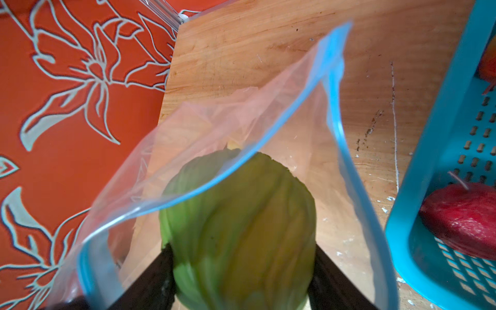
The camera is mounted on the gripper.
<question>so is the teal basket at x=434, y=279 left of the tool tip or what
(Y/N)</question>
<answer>N.</answer>
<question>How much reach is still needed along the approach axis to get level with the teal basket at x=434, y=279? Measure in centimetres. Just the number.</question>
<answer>0.6</answer>
